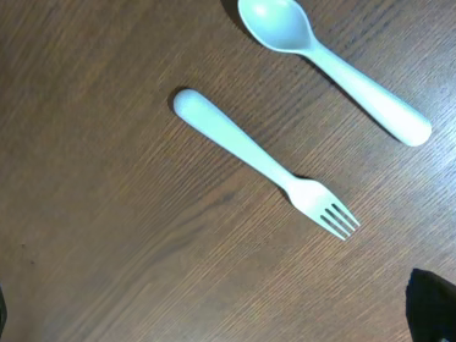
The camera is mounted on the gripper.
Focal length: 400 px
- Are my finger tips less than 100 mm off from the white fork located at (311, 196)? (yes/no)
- No.
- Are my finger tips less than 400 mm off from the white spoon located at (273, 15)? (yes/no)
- Yes.
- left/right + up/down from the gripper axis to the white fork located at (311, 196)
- Right 85 mm, down 81 mm.
